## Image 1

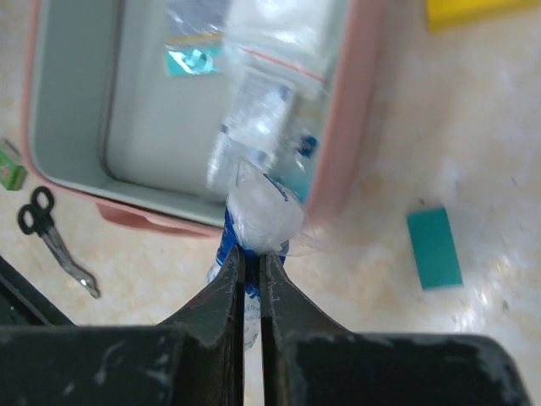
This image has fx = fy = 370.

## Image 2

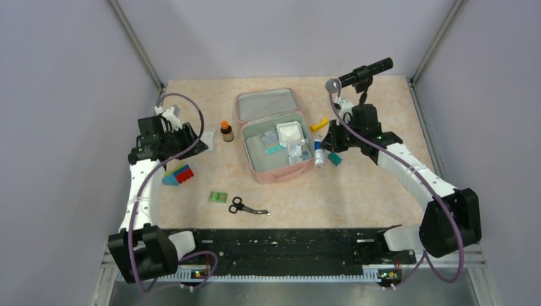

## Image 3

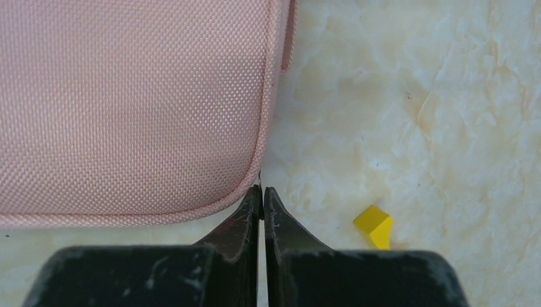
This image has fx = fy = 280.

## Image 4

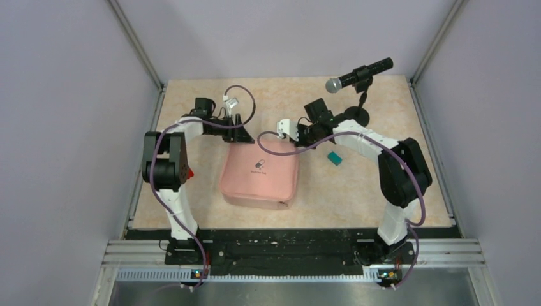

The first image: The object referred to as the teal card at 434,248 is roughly 49 mm long.
